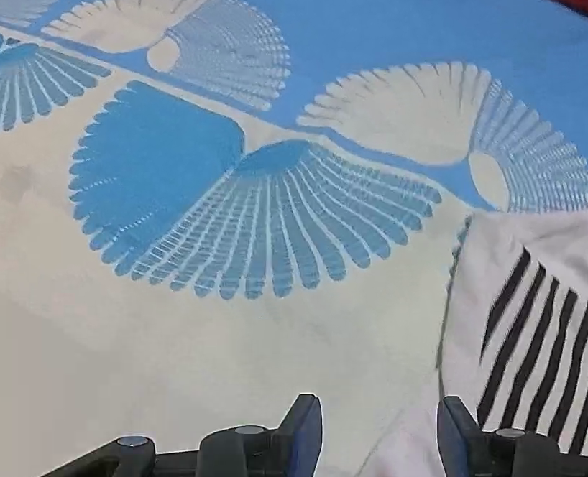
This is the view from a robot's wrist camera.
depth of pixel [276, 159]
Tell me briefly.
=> The image puts pixel [276, 159] at a depth of 0.382 m.
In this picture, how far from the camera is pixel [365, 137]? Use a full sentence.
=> From where the picture was taken, pixel [365, 137] is about 0.398 m away.
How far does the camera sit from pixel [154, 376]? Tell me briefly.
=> Looking through the camera, pixel [154, 376] is about 0.284 m away.
